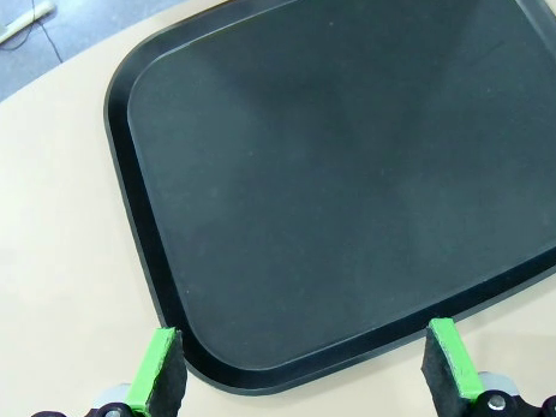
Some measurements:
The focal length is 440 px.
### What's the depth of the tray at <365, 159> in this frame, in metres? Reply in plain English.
The tray at <365, 159> is at a depth of 0.272 m.

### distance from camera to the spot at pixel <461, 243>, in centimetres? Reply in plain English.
The spot at pixel <461, 243> sits 25.3 cm from the camera.

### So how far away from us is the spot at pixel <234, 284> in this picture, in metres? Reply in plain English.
The estimated depth of the spot at pixel <234, 284> from the camera is 0.269 m.

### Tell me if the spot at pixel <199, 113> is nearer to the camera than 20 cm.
no

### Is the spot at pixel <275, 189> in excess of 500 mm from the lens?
no

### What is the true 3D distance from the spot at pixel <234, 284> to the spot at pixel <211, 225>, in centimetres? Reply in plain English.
The real-world distance between the spot at pixel <234, 284> and the spot at pixel <211, 225> is approximately 4.1 cm.

